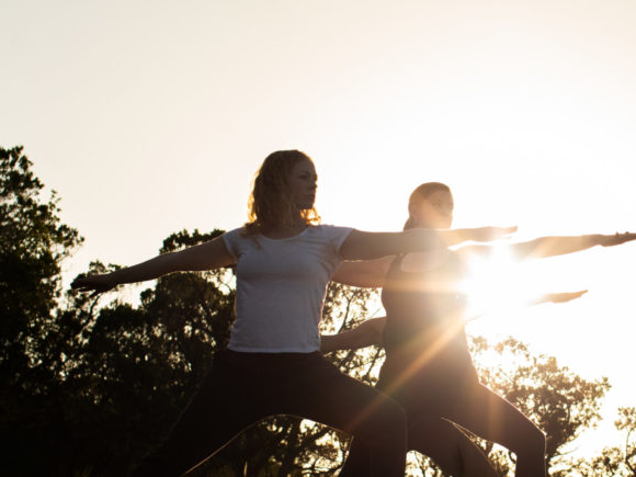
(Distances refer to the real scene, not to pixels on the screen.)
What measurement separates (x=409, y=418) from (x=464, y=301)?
793 millimetres

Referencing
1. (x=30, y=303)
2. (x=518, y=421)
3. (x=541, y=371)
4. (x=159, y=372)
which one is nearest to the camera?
(x=518, y=421)

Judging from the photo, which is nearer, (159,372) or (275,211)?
(275,211)

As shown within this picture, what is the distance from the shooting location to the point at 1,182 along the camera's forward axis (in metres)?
23.3

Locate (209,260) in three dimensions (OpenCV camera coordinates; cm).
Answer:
(-53, 11, 344)

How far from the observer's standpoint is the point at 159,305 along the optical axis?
90.1 ft

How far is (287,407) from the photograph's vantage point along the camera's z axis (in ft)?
10.0

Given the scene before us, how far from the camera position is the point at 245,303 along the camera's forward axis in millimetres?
3156

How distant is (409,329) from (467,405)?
0.55m

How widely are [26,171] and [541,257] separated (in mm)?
23338

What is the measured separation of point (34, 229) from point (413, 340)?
71.9 ft

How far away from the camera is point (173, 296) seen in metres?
26.8

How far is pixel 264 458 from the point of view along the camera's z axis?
25.3 m

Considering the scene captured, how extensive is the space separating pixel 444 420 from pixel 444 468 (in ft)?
1.03

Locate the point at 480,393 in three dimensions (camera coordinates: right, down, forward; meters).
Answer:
(0.93, 0.88, 3.90)

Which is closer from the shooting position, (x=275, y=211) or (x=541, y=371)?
(x=275, y=211)

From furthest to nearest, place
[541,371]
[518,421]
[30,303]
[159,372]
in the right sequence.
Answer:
[541,371], [159,372], [30,303], [518,421]

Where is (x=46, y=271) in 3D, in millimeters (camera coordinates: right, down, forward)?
(-8770, 1065, 22719)

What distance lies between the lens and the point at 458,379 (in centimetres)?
392

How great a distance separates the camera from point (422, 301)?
4.16 metres

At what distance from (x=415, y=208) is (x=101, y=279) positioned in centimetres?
209

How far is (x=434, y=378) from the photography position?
3936 millimetres
